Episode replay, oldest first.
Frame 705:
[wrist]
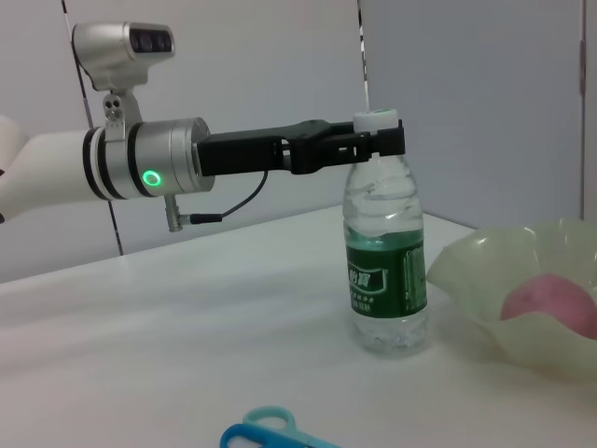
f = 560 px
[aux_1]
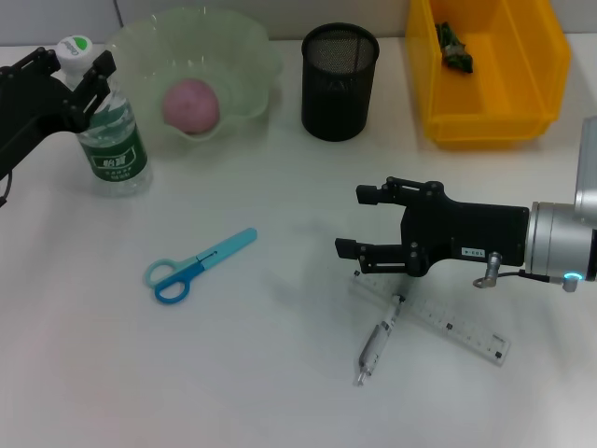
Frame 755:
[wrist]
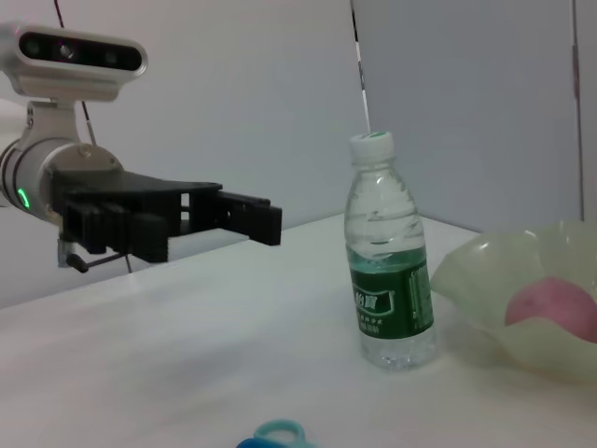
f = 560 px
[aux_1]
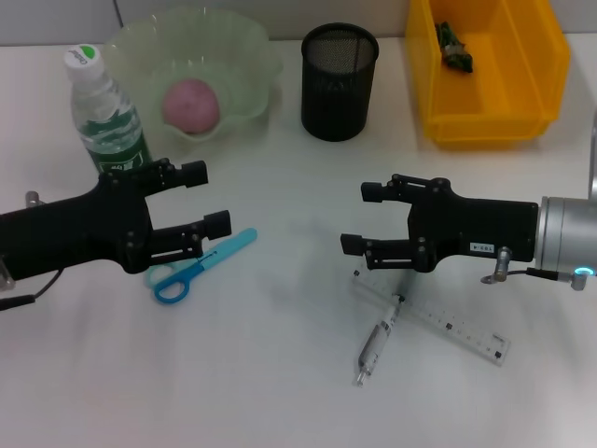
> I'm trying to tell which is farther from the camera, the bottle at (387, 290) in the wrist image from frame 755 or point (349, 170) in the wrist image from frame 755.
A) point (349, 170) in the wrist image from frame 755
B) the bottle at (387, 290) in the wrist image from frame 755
A)
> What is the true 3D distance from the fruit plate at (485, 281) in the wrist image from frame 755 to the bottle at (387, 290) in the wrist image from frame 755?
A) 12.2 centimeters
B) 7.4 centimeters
A)
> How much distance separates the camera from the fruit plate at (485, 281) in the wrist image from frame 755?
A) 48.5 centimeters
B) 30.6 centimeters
A)
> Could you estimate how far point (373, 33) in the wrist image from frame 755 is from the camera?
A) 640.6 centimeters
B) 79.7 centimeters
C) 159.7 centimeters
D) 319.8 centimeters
B)
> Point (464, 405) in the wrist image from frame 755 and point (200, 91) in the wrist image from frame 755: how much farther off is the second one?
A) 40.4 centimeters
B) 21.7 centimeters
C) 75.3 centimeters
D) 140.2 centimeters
A)
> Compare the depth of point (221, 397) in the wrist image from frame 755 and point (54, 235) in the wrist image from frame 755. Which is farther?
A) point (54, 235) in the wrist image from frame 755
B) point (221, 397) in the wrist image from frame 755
A)
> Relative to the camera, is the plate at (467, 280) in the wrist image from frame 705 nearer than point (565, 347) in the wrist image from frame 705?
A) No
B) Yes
A)
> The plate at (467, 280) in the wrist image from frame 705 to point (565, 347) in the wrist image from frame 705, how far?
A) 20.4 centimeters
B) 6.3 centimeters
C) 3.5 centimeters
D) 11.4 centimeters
D)
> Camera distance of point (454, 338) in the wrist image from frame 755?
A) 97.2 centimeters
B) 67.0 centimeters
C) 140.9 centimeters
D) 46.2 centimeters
D)
